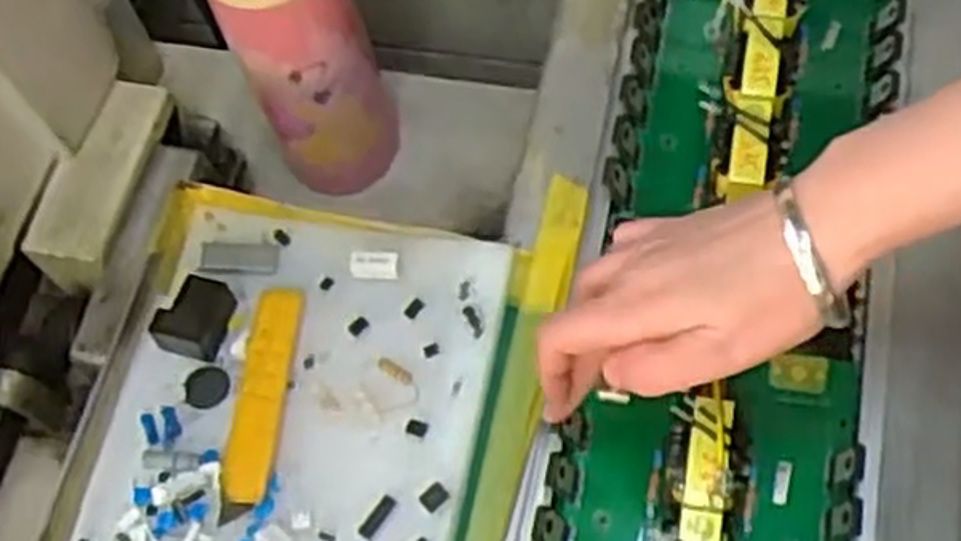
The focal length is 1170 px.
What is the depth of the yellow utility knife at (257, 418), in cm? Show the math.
Opposite edges: (284, 289), (237, 514)
Physical span across the line of sight ≈ 10.0 cm
Span in pixels = √((284 - 237)² + (514 - 289)²) = 230 px
Depth = focal length · physical span / span in pixels = 1170 · 10.0 / 230 = 50.9 cm
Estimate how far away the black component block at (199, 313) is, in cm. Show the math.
Opposite edges: (207, 278), (180, 356)
Physical span across the line of sight ≈ 3.7 cm
Span in pixels = √((207 - 180)² + (356 - 278)²) = 83 px
Depth = focal length · physical span / span in pixels = 1170 · 3.7 / 83 = 52.2 cm
